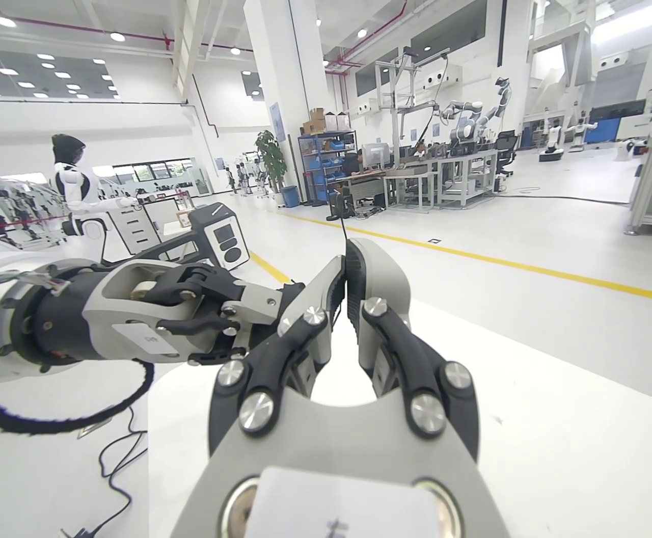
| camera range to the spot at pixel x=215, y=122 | 253 inches |
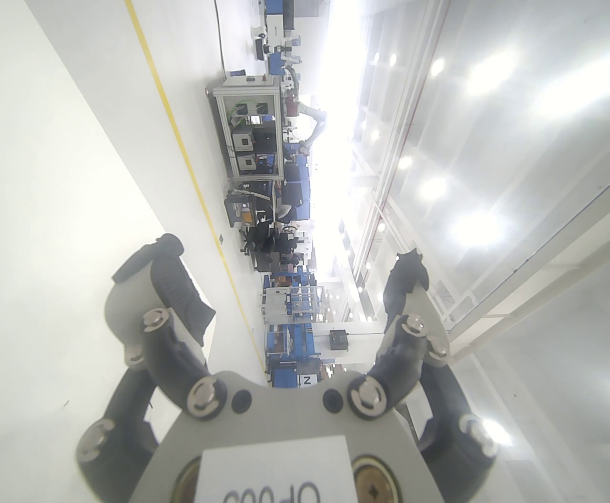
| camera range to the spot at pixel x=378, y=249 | 269 inches |
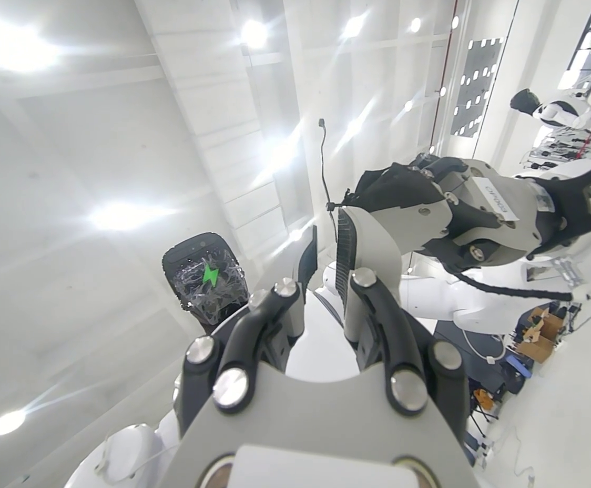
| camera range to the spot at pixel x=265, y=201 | 201 inches |
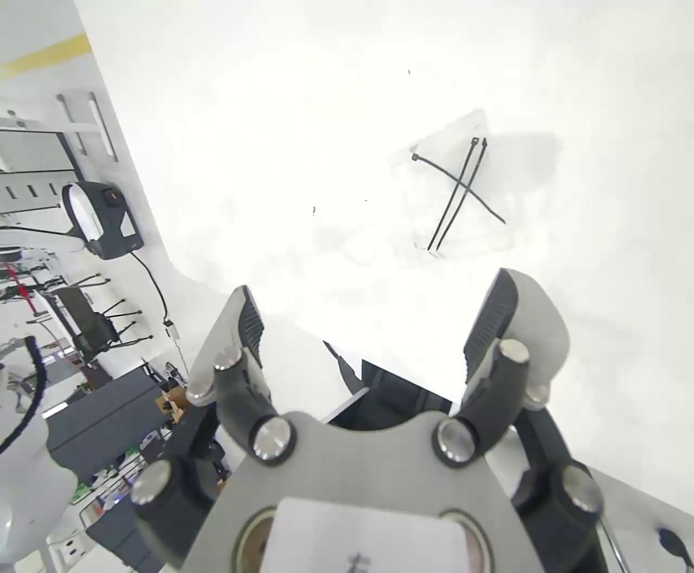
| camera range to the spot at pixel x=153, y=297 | 113 inches |
